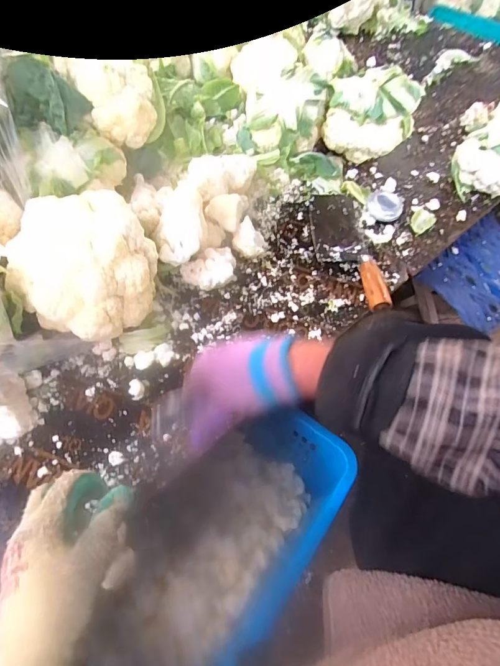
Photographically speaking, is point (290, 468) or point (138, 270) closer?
point (138, 270)

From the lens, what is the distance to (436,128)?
97.0 cm

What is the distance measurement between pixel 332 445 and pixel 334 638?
0.909 feet

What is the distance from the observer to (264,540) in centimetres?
65.4

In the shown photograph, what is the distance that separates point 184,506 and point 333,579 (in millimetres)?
363

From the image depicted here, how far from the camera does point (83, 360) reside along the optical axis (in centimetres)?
53.5

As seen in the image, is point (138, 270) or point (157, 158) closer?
point (138, 270)

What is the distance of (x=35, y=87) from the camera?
581 mm

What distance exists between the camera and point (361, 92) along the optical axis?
2.409 feet

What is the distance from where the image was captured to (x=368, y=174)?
2.699ft

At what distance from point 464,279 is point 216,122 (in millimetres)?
593

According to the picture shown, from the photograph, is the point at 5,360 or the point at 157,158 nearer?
the point at 5,360

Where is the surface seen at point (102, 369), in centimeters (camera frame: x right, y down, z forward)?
(-19.5, 4.8, 53.1)

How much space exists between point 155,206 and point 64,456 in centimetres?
38.7

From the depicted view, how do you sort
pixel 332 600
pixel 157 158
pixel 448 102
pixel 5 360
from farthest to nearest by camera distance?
pixel 448 102 → pixel 157 158 → pixel 5 360 → pixel 332 600

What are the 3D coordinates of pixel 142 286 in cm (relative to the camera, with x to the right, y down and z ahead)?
(-13.6, -5.9, 50.4)

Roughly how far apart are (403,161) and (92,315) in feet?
2.415

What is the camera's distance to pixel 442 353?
0.324 m

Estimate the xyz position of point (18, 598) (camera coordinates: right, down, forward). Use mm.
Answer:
(-165, 190, 286)

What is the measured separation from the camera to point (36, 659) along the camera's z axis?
0.265 meters

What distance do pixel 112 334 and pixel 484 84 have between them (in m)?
1.333

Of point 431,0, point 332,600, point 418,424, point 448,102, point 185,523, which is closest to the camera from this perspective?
point 418,424

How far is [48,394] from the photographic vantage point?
50.4 cm
